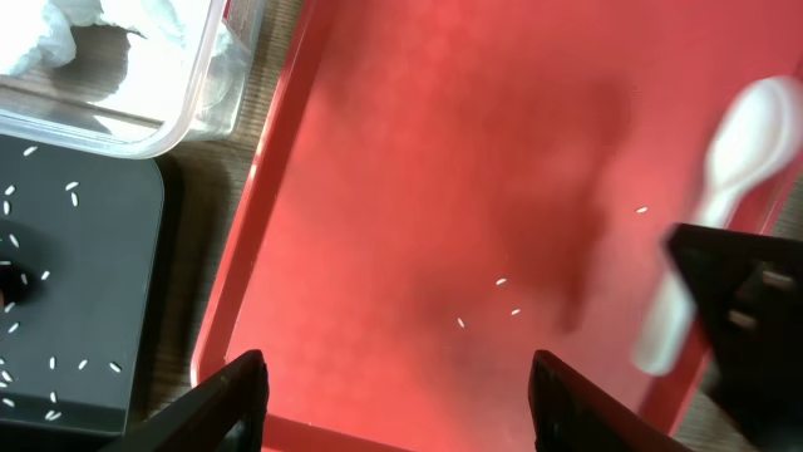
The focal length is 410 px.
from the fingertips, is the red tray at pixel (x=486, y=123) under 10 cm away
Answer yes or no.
no
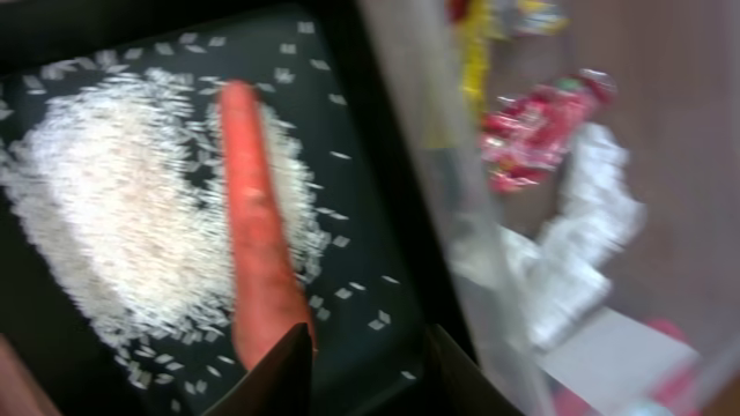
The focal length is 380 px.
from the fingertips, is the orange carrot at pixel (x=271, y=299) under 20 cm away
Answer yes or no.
yes
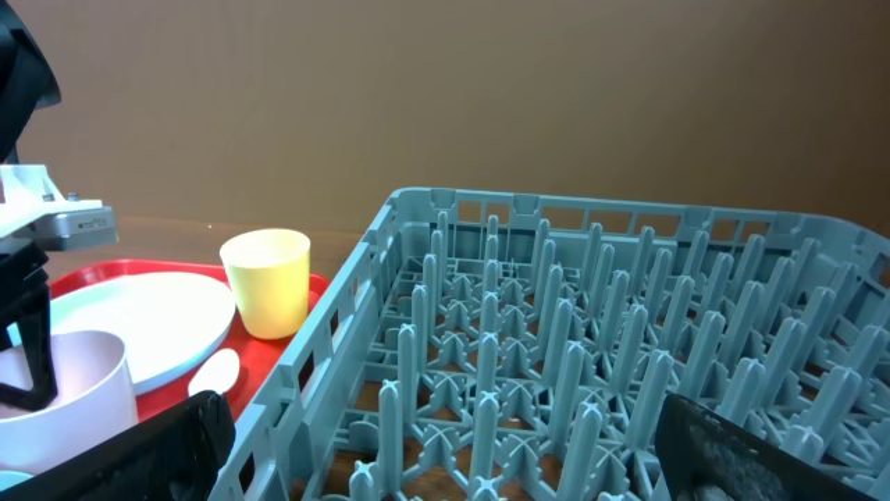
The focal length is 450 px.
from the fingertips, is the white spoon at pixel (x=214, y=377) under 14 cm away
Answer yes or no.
no
